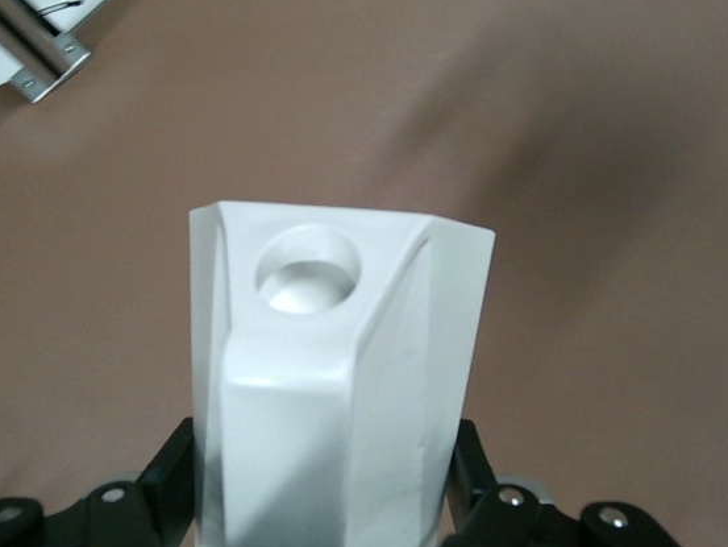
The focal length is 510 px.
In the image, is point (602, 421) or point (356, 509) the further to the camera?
point (602, 421)

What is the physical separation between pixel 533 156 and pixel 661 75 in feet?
0.629

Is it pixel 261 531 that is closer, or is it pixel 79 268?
pixel 261 531

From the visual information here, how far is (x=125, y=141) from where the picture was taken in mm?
548

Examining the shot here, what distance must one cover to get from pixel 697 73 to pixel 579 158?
18.8 centimetres

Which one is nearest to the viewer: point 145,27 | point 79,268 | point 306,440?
point 306,440

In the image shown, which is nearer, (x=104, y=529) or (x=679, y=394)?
(x=104, y=529)

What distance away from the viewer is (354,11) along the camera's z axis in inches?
23.06

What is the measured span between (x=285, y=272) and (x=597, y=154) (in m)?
0.565

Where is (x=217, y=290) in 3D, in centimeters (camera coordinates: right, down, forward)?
(-3.2, 0.4, 11.1)

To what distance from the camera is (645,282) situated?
1.869 feet

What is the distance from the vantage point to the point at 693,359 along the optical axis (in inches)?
22.15

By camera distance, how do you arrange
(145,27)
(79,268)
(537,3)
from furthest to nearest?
(537,3), (145,27), (79,268)

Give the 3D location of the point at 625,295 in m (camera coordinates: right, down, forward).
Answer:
(0.290, 0.025, 0.566)

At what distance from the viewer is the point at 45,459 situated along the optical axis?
1.655 ft

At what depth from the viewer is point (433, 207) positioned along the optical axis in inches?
22.19

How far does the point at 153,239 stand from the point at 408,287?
486 millimetres

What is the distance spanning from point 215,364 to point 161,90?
21.28 inches

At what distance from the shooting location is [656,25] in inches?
24.03

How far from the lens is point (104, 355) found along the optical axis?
0.520m

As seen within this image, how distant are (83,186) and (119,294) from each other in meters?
0.124

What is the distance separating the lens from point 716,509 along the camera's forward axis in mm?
545

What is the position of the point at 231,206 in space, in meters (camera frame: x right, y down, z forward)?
(-0.031, -0.016, 0.120)
